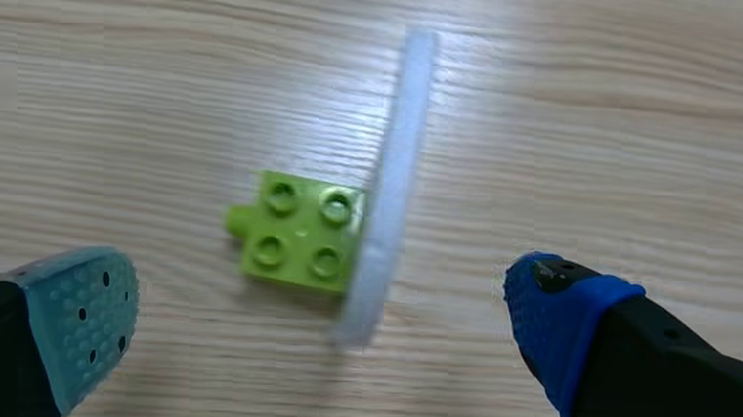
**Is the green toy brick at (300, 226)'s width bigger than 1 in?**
yes

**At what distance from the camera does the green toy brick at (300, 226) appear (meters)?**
Its depth is about 0.156 m.

